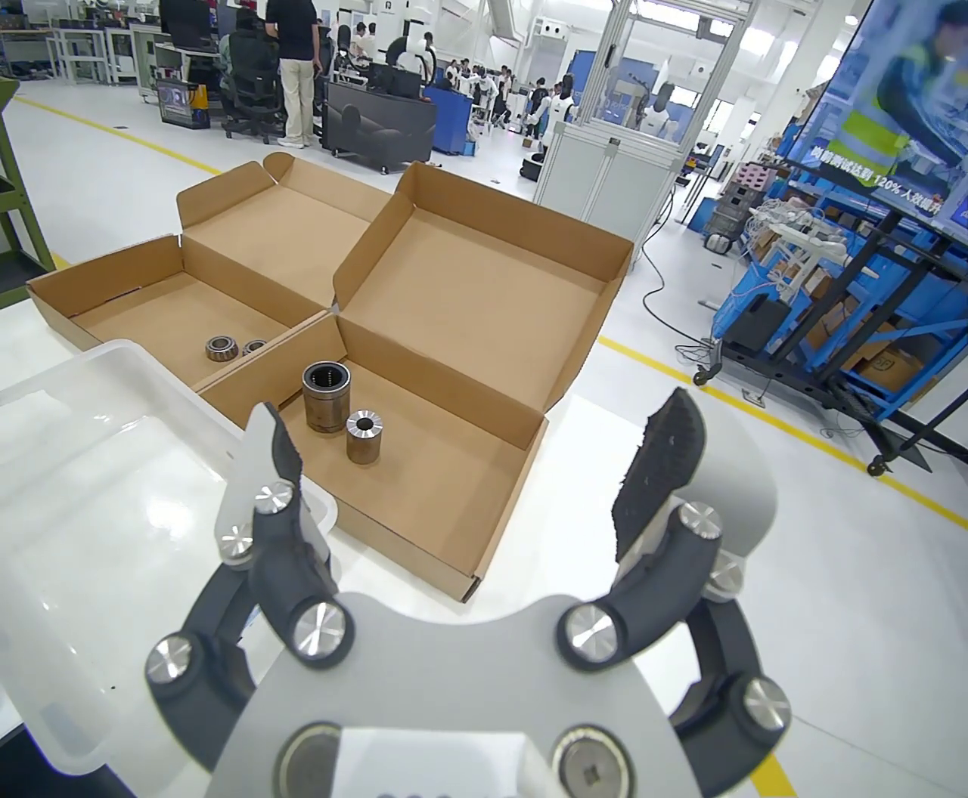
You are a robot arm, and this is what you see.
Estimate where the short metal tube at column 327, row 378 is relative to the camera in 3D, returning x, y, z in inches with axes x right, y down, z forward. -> (-6.6, -0.2, 16.3)
